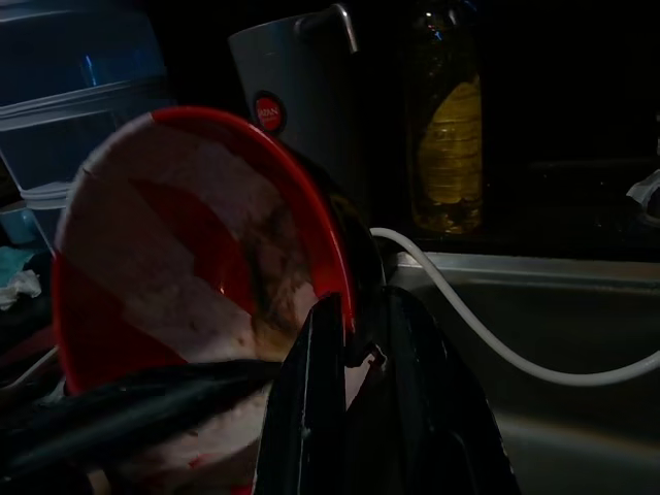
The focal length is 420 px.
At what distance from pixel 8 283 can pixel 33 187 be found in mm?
128

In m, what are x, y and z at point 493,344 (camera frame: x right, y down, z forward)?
(0.160, 0.100, 0.405)

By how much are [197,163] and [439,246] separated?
1.167 ft

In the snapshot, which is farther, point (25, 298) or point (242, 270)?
point (25, 298)

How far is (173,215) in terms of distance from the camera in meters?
0.19

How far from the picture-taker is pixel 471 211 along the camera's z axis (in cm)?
46.3

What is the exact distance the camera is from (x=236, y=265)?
0.656 feet

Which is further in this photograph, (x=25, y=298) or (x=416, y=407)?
(x=25, y=298)

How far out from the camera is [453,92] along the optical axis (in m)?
0.41

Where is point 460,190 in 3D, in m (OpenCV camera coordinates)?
(0.144, -0.058, 0.459)

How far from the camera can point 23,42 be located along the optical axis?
1.539 ft

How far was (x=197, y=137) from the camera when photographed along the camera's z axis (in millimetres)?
142

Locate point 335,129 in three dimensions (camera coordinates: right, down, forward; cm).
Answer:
(0.6, -11.9, 43.7)

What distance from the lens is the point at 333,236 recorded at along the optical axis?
11.1 cm

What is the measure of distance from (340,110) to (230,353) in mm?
309

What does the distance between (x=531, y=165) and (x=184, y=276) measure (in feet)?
1.38

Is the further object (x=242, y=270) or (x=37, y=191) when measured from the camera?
(x=37, y=191)

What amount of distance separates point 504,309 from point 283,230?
0.33m

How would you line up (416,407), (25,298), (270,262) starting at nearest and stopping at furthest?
(416,407) → (270,262) → (25,298)

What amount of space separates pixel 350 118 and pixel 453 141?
0.11m

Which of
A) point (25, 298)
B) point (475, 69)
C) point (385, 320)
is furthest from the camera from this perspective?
point (25, 298)

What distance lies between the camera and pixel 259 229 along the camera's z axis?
0.619 ft

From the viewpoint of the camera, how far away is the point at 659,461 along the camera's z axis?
400mm
